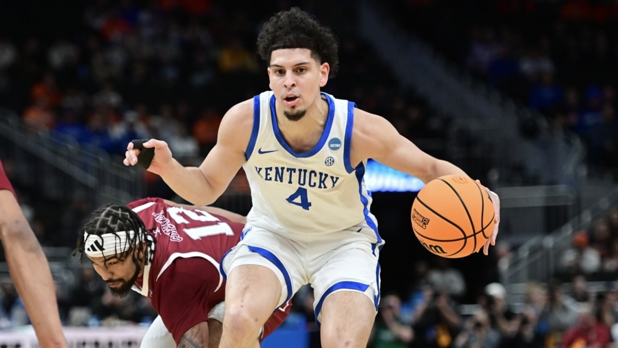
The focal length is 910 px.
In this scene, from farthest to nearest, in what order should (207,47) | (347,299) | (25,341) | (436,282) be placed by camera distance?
1. (207,47)
2. (436,282)
3. (25,341)
4. (347,299)

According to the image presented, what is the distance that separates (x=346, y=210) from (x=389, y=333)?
7.03 meters

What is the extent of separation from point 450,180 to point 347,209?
0.77 m

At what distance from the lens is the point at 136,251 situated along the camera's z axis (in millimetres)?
6047

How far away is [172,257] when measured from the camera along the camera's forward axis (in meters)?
6.26

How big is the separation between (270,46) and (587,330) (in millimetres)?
8589

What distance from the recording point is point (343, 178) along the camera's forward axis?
603 cm

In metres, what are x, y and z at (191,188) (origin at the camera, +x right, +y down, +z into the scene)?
(-0.77, 0.10, 5.98)

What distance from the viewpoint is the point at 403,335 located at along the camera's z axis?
1277 centimetres

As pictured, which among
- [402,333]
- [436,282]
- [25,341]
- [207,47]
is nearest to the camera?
[25,341]

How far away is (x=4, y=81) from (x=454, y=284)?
10.1 m

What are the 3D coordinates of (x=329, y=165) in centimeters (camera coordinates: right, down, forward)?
(14, -6, 595)

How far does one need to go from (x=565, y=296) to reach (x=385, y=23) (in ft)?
36.9

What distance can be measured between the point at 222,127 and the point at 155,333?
169cm

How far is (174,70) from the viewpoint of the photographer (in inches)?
808

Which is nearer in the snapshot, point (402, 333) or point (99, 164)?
point (402, 333)

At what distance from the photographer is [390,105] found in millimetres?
20719

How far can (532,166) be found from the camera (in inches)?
767

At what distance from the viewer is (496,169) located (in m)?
18.8

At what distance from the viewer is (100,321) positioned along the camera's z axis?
40.2 feet

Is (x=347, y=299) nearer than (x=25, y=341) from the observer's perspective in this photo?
Yes

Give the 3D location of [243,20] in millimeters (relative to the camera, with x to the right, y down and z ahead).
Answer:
(-1630, -3825, 22562)

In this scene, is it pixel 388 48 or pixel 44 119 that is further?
pixel 388 48
